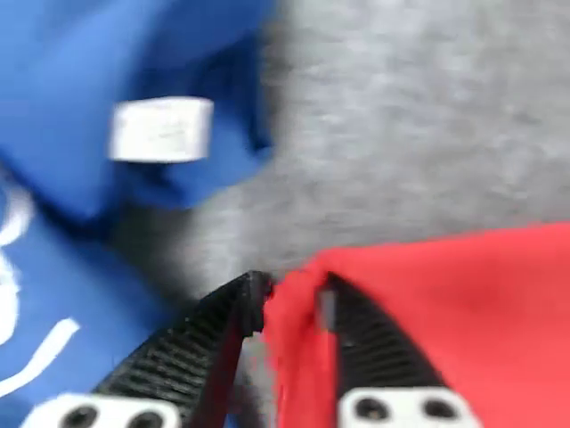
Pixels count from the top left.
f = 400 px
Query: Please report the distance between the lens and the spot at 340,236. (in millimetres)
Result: 114 mm
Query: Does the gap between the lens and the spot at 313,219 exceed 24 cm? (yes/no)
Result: no
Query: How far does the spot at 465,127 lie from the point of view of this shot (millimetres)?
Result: 103 mm
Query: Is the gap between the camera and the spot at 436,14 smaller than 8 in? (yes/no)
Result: yes
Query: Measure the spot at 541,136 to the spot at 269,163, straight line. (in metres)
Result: 0.069 m
